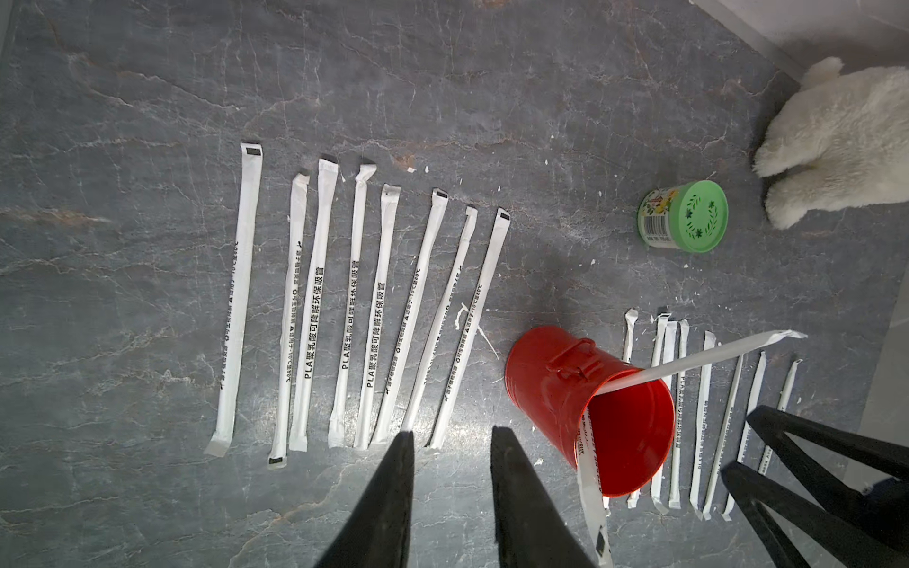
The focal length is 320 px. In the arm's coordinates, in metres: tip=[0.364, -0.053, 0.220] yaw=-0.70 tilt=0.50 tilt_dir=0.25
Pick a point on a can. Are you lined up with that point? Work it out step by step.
Can: at (555, 383)
Going straight down, the gripper lands at: (385, 316)
Error right in the picture ~ 0.125 m
Error up in the picture ~ -0.044 m
Picture right, in the arm's axes = (cos(yaw), sin(yaw)) = (cos(-0.70), sin(-0.70)) = (0.765, -0.644)
Picture up, in the arm's axes = (-sin(yaw), cos(yaw)) = (0.644, 0.765)
Move = error right * picture right + error up * picture up = 0.125 * (0.765, -0.644) + (-0.044) * (0.644, 0.765) = (0.067, -0.114) m
New position = tip + move = (0.364, -0.053) + (0.067, -0.114) = (0.431, -0.167) m
Distance to move = sqrt(0.067**2 + (-0.114)**2) = 0.132 m
Lined up (within 0.02 m)? 0.132 >= 0.02, so no
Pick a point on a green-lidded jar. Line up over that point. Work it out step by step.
Green-lidded jar: at (687, 216)
Going straight down, the gripper lands at: (385, 316)
Error right in the picture ~ 0.290 m
Error up in the picture ~ 0.086 m
Picture right, in the arm's axes = (cos(yaw), sin(yaw)) = (cos(-0.70), sin(-0.70)) = (0.765, -0.644)
Picture up, in the arm's axes = (-sin(yaw), cos(yaw)) = (0.644, 0.765)
Move = error right * picture right + error up * picture up = 0.290 * (0.765, -0.644) + 0.086 * (0.644, 0.765) = (0.277, -0.121) m
New position = tip + move = (0.364, -0.053) + (0.277, -0.121) = (0.641, -0.174) m
Distance to move = sqrt(0.277**2 + (-0.121)**2) = 0.302 m
Lined up already (within 0.02 m)? 0.302 >= 0.02, so no
